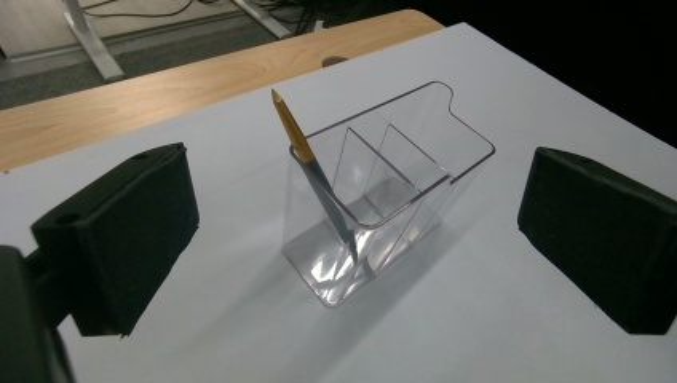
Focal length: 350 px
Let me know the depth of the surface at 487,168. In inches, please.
Maybe 13.6 inches.
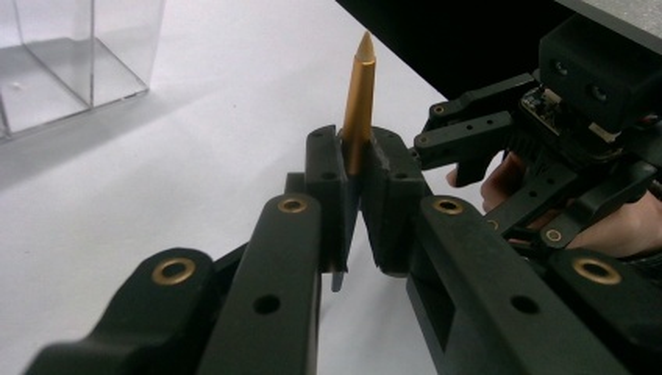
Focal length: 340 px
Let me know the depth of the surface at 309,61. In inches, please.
Maybe 14.0 inches.
